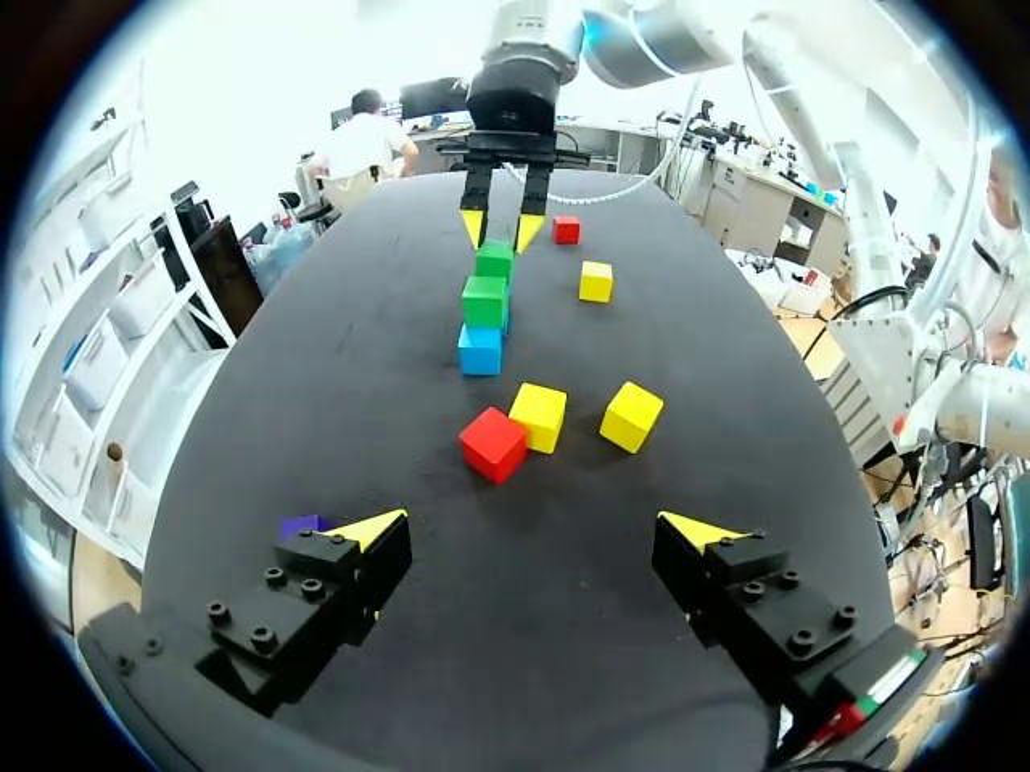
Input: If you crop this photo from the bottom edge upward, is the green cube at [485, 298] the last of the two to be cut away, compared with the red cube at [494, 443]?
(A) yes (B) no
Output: (A)
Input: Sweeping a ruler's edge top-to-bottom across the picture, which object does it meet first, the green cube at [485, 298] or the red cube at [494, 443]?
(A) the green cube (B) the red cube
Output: (A)
